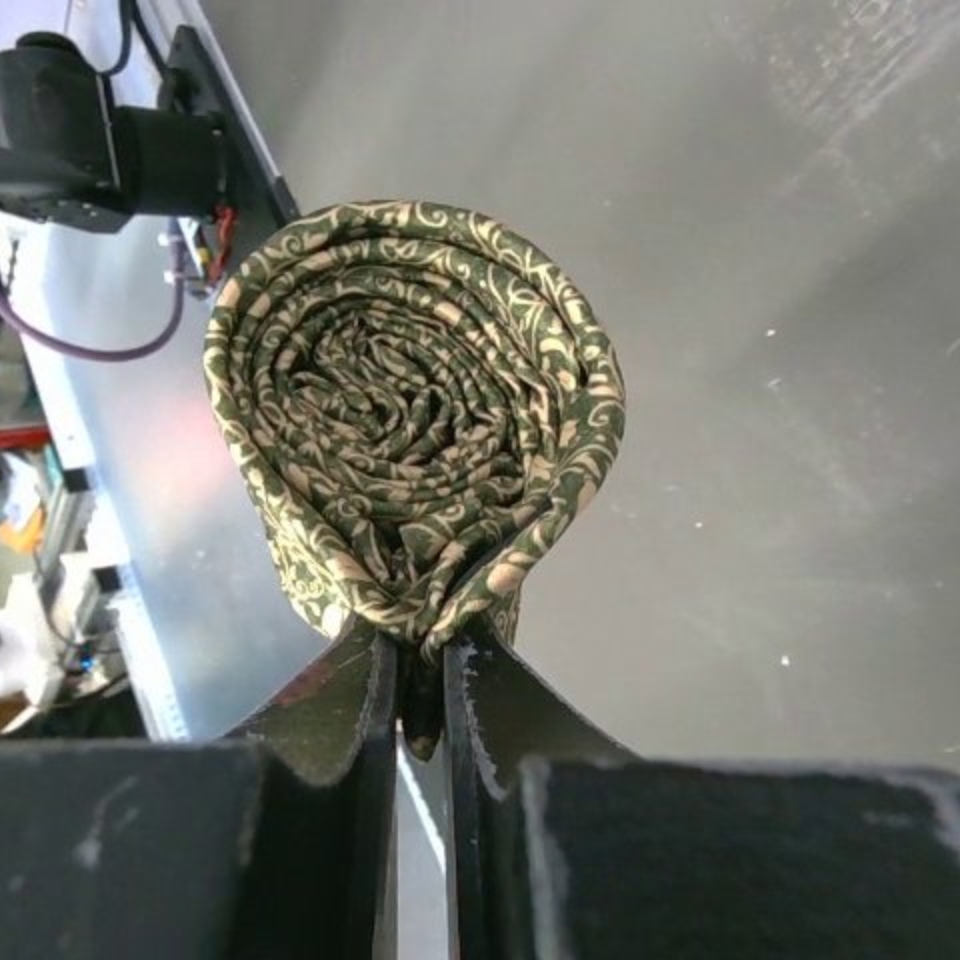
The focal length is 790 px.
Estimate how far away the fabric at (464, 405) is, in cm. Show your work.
Actual span ≈ 6.0 cm
Edges: (250, 491), (610, 348)
Span in the image = √((610 − 250)² + (491 − 348)²) = 387 px
Distance from the camera = focal length × actual span ÷ span in the image = 790 × 6.0 ÷ 387 = 12.2 cm
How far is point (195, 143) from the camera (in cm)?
46.8
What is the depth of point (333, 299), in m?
0.136
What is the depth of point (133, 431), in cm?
73.7
